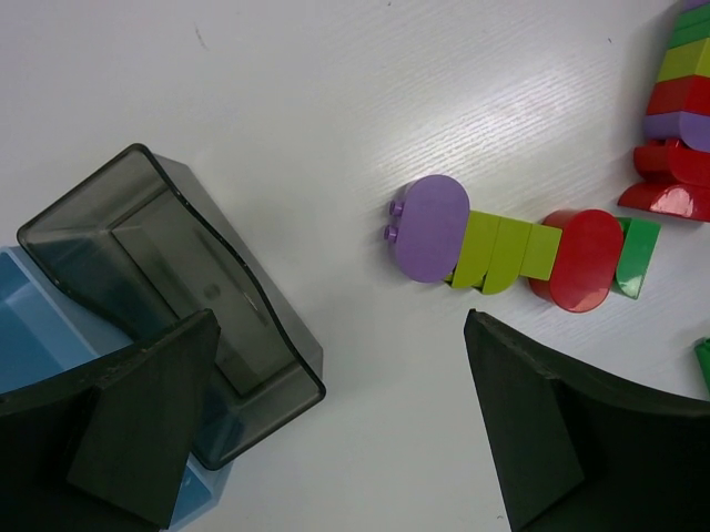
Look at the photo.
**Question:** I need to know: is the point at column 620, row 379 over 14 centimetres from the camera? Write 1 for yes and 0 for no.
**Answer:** 0

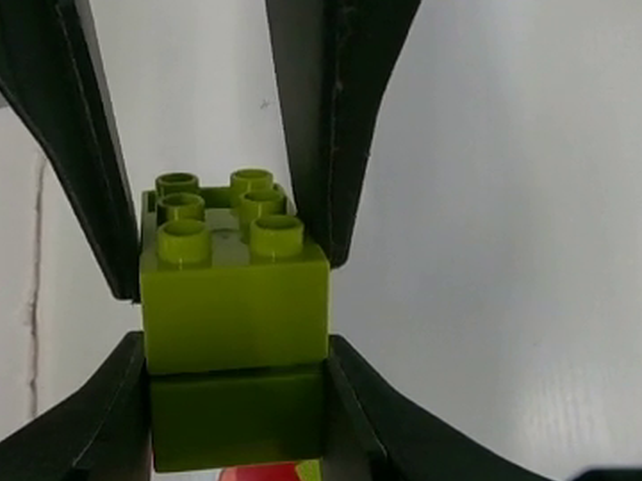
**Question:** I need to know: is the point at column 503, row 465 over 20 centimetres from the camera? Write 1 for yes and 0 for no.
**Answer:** 0

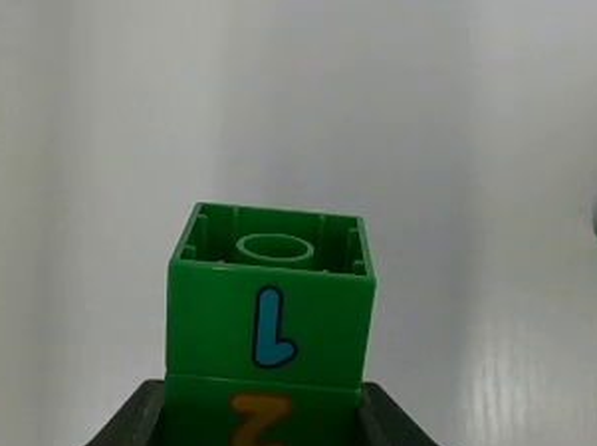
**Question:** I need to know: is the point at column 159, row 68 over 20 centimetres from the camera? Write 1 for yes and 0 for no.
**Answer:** 1

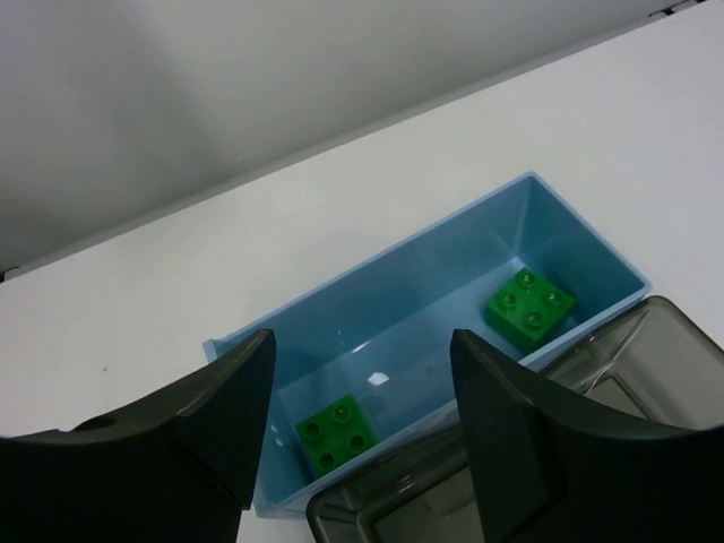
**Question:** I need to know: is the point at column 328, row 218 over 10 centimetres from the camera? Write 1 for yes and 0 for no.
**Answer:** 1

